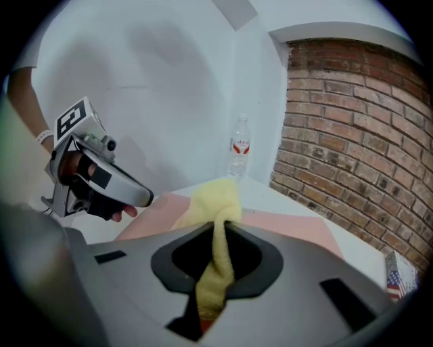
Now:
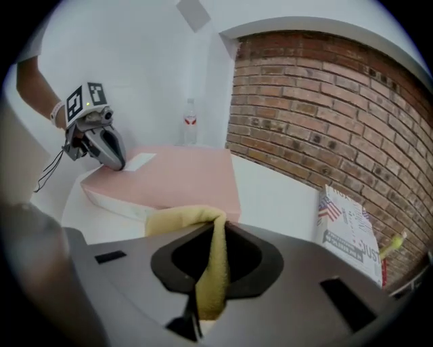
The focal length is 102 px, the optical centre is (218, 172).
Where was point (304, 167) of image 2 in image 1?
[365, 215]
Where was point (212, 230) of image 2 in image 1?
on the gripper
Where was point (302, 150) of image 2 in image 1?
[367, 195]
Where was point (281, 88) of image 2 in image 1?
[352, 113]
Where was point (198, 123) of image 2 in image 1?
[249, 150]
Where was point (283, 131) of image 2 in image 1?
[351, 170]
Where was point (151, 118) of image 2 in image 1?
[181, 138]
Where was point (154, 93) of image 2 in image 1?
[186, 103]
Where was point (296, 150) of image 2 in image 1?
[361, 194]
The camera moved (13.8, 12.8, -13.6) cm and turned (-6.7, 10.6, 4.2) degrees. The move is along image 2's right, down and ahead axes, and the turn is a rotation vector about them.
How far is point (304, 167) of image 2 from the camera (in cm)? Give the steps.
In image 1: (365, 215)
Lens distortion: too large to triangulate
Depth by eye ≈ 42.0 cm
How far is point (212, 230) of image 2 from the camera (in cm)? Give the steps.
In image 1: it moves with the camera, so can't triangulate
Depth by eye ≈ 9.7 cm
